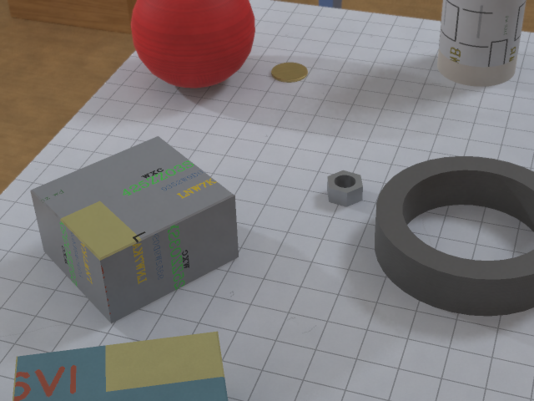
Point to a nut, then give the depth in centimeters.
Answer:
(345, 188), 52.7 centimeters

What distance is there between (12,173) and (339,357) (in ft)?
6.03

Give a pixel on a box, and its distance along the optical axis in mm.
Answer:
(136, 226), 452 mm

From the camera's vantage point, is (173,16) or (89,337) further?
(173,16)

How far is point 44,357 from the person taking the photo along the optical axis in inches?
15.37

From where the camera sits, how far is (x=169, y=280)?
0.47 metres

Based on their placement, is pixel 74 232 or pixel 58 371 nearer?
pixel 58 371

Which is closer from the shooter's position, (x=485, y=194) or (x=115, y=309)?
(x=115, y=309)

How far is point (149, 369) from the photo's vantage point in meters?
0.38

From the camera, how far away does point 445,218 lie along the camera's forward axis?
0.52 meters

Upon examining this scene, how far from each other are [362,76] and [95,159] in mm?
196

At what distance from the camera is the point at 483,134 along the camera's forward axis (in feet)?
1.92

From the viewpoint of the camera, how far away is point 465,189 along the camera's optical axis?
0.52 meters

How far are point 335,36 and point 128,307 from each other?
12.42 inches

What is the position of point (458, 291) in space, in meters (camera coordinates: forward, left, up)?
(0.451, -0.092, -0.044)

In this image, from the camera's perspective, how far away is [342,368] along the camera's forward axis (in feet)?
1.42

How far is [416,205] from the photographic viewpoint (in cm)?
51.5

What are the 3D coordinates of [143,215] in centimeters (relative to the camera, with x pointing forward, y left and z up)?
(46.0, 6.1, -0.7)

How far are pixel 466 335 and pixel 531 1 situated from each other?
2547mm
